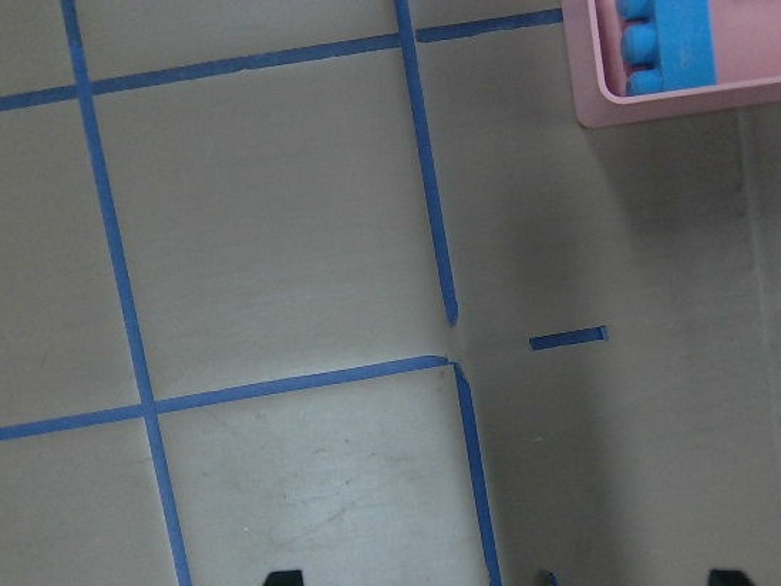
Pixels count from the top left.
### How far apart are the jaw tips and the blue block near (x=669, y=37)?
0.423 m

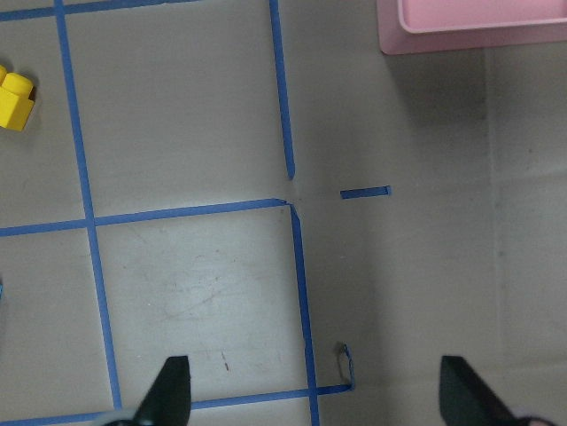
### How far apart are the jaw tips and the yellow block?
0.449 m

